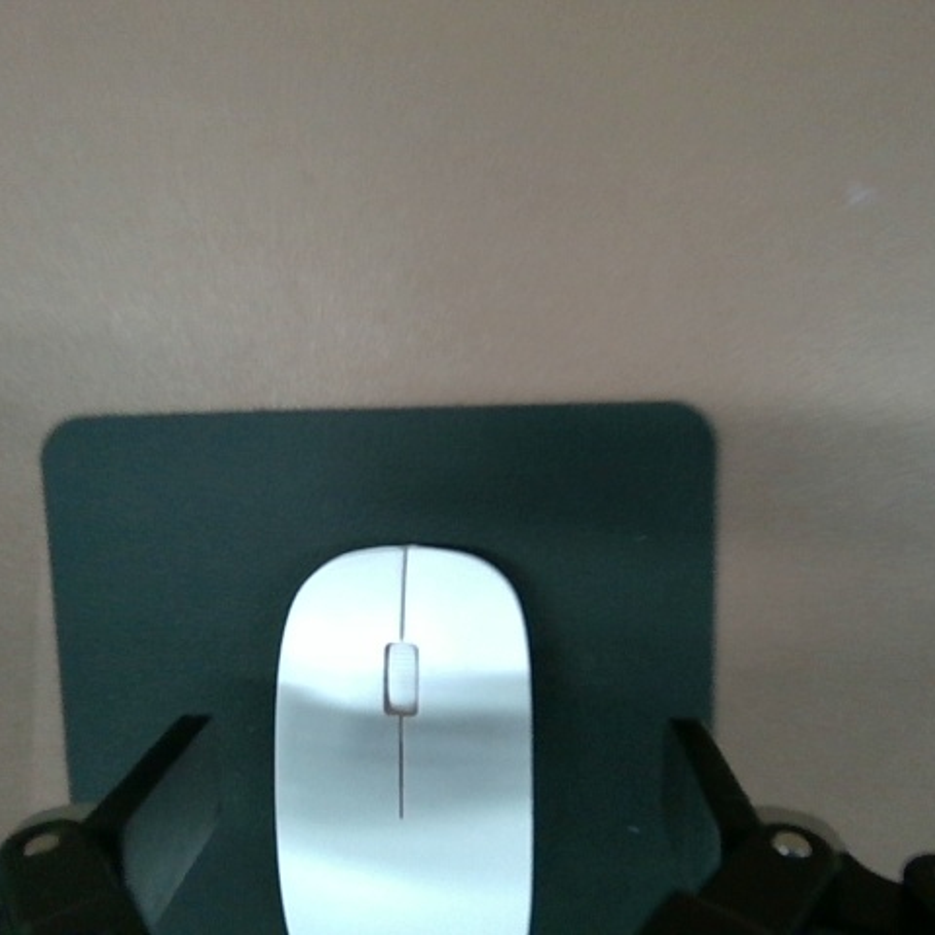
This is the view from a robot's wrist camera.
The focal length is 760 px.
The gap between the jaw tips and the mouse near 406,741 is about 0.009 m.
